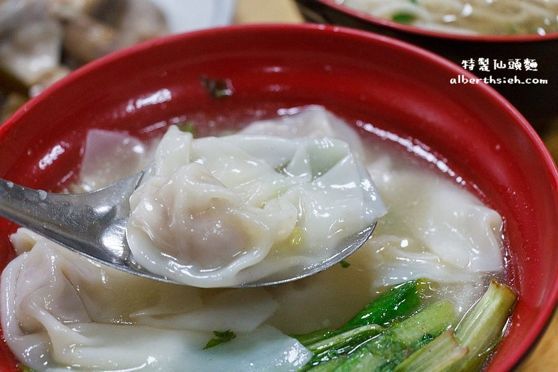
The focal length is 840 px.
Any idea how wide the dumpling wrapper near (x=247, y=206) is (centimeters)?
3.8 cm
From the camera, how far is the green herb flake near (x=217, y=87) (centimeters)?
27.0 cm
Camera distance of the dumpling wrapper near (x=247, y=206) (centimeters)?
21.7 cm
